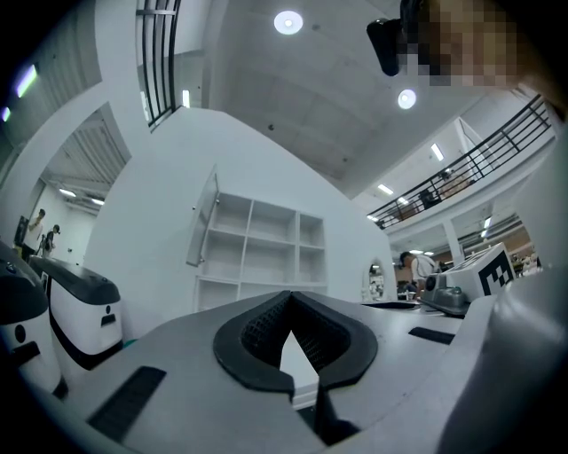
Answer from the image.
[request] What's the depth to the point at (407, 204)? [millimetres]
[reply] About 3081 mm
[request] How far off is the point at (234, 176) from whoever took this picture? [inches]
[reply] About 52.0 in
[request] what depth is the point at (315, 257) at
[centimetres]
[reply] About 121.7 cm
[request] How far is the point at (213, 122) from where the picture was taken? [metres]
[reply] About 1.513 m
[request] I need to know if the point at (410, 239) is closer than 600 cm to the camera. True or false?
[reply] True
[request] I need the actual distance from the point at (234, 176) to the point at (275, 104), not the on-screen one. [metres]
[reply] About 3.142 m
